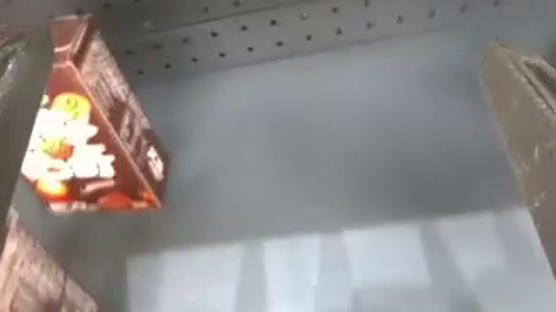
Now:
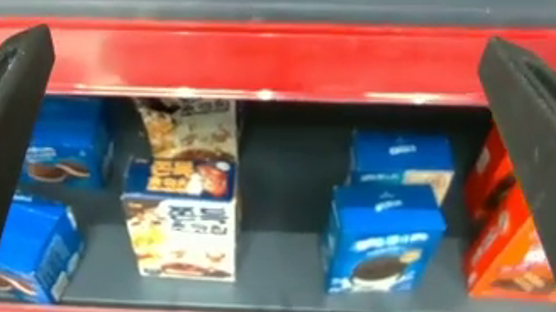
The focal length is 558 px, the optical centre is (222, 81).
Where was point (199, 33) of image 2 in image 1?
out of view
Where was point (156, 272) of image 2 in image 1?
out of view
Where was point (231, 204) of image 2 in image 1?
out of view
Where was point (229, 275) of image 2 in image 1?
out of view
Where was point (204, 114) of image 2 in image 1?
out of view
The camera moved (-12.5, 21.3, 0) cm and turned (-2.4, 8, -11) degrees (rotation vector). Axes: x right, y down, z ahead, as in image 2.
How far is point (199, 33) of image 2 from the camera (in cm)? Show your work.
Match in image 1: out of view, so can't triangulate
Depth by eye ≈ 28.2 cm
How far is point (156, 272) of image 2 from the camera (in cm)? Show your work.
Match in image 1: out of view, so can't triangulate
Depth by eye ≈ 60.9 cm
